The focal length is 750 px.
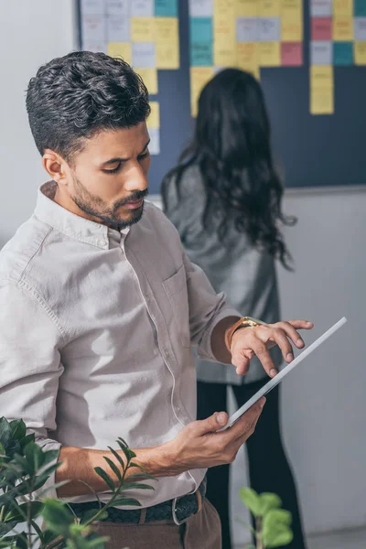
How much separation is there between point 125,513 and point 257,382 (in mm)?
1173

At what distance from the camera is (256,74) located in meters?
2.67

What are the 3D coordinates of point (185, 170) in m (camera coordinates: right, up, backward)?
(0.01, 0.34, -2.42)

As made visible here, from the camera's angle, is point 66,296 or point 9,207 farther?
point 9,207

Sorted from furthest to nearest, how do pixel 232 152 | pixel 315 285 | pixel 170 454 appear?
1. pixel 315 285
2. pixel 232 152
3. pixel 170 454

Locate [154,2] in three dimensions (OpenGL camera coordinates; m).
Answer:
(-0.10, 0.92, -2.53)

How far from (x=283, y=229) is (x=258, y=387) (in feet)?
2.10

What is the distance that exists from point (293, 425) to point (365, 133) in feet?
3.75

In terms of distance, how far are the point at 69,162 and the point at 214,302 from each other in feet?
1.53

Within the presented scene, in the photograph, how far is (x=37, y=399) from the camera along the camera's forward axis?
46.2 inches

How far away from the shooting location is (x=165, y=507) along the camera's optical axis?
134 centimetres

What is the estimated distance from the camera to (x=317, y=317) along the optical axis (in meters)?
2.84

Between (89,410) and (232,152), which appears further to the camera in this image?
(232,152)

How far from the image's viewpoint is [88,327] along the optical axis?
1245mm

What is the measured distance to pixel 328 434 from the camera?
2916 millimetres

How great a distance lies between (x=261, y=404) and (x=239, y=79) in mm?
1520

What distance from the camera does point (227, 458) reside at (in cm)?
118

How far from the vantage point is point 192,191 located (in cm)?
238

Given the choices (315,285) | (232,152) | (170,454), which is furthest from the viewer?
(315,285)

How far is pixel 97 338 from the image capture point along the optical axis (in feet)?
4.15

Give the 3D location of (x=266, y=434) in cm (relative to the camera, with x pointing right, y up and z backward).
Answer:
(28, -53, -249)

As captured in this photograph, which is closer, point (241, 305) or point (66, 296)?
point (66, 296)

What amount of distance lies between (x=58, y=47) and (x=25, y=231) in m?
1.32
